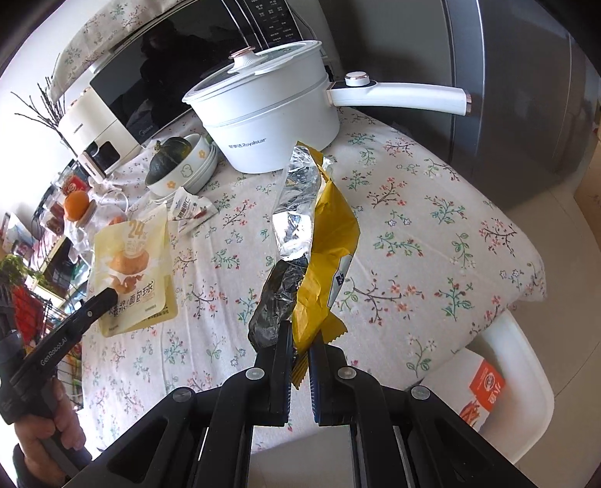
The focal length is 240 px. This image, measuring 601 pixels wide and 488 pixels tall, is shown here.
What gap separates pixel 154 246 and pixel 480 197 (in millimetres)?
381

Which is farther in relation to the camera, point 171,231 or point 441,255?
point 171,231

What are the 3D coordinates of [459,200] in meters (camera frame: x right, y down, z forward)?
(0.196, -0.059, 0.244)

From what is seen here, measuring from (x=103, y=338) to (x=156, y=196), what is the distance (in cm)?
30.8

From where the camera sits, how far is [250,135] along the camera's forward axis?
1.006 feet

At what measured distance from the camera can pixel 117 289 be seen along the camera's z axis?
0.595 ft

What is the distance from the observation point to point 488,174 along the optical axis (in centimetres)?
35.0

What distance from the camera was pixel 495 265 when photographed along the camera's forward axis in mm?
187

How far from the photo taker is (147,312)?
6.52 inches

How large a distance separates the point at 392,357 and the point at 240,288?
0.611ft

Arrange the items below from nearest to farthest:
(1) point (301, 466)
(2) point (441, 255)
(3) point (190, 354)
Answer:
1. (1) point (301, 466)
2. (2) point (441, 255)
3. (3) point (190, 354)

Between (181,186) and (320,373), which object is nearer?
(320,373)

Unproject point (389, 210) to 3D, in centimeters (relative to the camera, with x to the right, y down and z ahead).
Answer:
(10.6, -4.1, 27.0)

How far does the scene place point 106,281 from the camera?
0.18 metres

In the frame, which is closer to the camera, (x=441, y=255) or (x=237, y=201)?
(x=441, y=255)

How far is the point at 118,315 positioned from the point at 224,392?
0.19 metres

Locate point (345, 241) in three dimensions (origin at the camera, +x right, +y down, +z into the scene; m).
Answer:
(0.021, -0.001, 0.110)

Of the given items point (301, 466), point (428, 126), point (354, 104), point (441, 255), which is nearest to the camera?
point (301, 466)

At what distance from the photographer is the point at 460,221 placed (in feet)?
0.75

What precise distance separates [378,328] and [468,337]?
0.295 ft

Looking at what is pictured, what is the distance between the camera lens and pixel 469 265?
19.9 cm

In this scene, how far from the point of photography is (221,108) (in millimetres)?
271

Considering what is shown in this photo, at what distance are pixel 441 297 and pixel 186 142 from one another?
485mm
